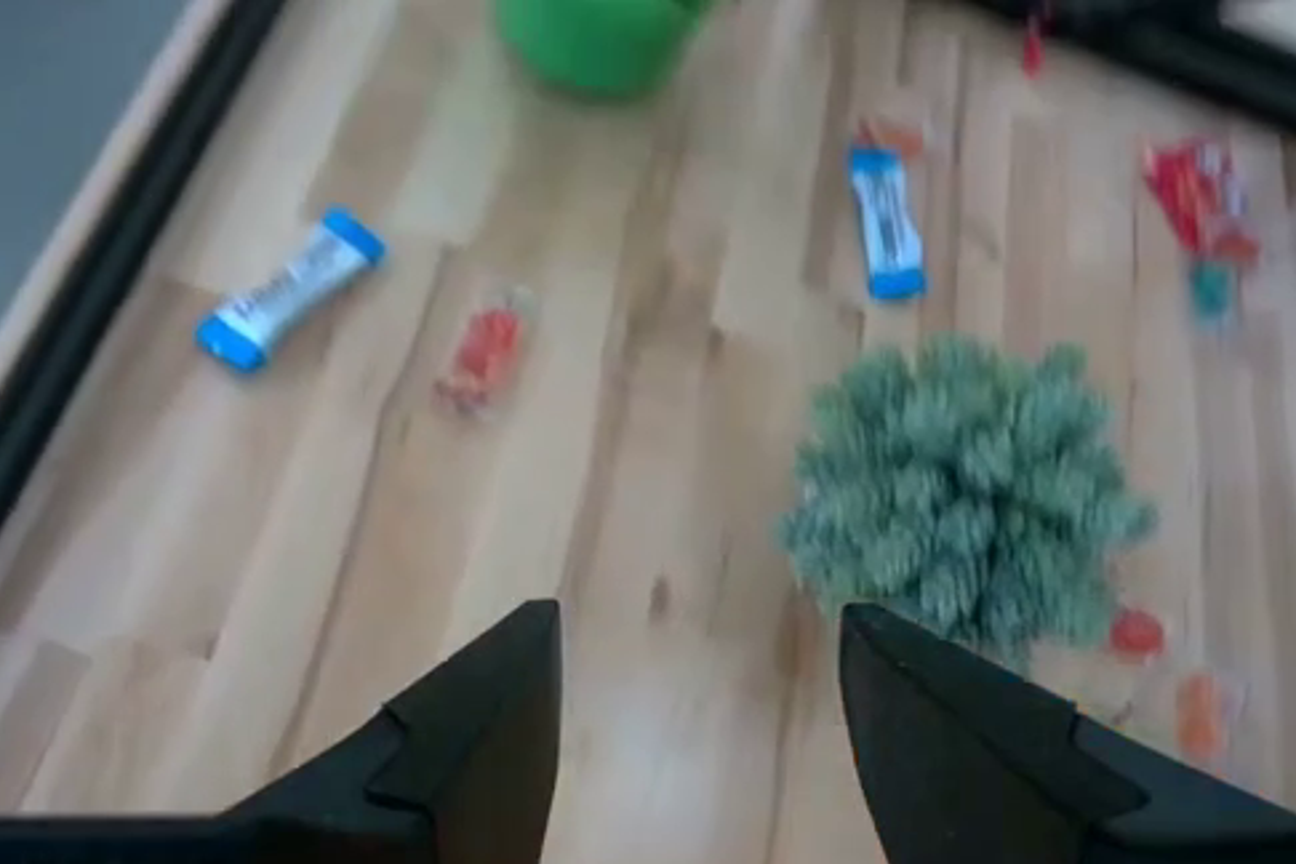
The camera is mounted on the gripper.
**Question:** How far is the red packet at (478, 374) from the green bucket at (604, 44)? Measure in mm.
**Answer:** I'd say 187 mm.

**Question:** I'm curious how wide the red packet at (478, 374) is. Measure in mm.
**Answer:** Best guess: 33 mm.

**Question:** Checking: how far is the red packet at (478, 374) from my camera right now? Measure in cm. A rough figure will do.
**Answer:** 42 cm from the camera.

